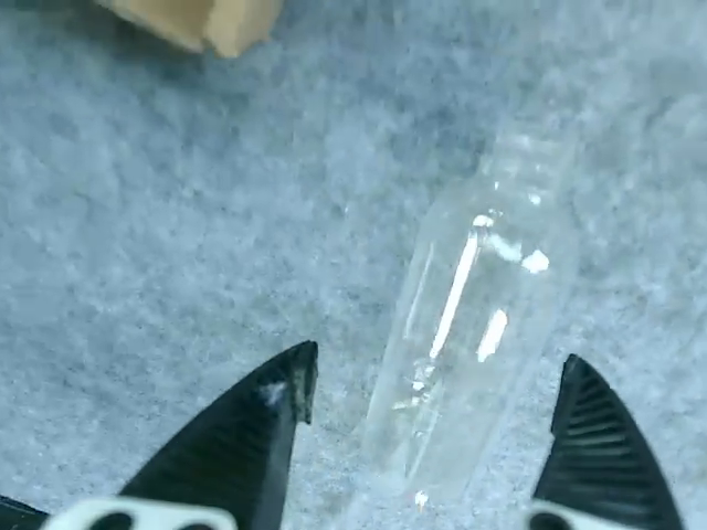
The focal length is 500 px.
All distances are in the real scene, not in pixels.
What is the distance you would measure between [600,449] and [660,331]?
9.6 cm

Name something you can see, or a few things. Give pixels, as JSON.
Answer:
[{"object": "clear bottle", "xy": [475, 299]}]

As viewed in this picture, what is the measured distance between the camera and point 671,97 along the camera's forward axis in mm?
131

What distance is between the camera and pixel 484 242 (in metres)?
0.153

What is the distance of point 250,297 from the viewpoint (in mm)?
168

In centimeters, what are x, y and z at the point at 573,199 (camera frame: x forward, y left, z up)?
(14.5, -6.0, 1.9)

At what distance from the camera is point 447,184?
14.6 cm

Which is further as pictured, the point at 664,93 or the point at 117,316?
the point at 117,316

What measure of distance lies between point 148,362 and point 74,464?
72 mm

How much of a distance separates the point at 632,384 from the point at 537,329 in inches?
1.64

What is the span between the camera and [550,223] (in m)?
0.149

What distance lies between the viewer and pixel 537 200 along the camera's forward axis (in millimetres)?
146

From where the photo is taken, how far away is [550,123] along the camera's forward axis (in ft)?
0.446

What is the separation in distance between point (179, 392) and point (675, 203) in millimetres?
179

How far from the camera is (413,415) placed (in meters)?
0.189

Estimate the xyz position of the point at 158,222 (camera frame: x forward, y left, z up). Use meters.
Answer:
(0.157, 0.065, 0.014)

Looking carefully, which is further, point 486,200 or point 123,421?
point 123,421

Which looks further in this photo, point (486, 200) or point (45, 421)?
point (45, 421)
